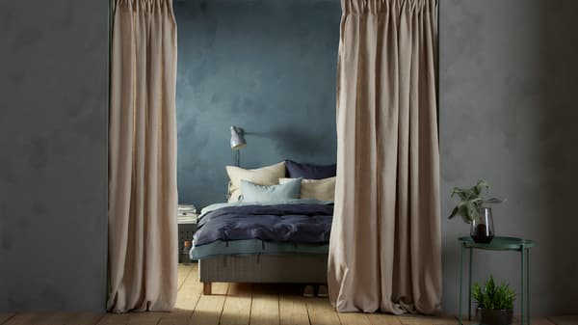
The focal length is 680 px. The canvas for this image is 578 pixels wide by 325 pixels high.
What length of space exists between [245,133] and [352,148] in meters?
3.18

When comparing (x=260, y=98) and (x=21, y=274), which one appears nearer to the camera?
(x=21, y=274)

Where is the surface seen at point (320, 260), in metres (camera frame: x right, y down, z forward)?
(0.24, 0.75, 5.22)

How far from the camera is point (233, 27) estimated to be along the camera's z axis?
25.1 feet

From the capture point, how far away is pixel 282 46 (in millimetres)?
7691

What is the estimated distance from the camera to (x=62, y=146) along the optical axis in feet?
14.9

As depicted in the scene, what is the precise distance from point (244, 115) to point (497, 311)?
166 inches

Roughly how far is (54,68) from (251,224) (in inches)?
72.0

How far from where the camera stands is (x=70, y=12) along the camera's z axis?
4.57 m

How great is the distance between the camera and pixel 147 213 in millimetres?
4562

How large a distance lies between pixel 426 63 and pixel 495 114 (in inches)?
22.8

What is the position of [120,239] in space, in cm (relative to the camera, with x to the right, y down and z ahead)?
(-111, 51, 452)

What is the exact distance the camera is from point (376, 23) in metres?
4.66

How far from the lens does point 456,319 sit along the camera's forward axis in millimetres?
4441

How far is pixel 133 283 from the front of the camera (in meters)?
4.56

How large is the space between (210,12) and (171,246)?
3.75 meters

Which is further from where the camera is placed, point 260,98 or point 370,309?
point 260,98

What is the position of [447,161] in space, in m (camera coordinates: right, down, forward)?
(1.07, -0.01, 4.62)

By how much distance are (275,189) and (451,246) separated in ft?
8.51

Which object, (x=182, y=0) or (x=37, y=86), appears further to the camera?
(x=182, y=0)

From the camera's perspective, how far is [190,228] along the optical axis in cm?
689
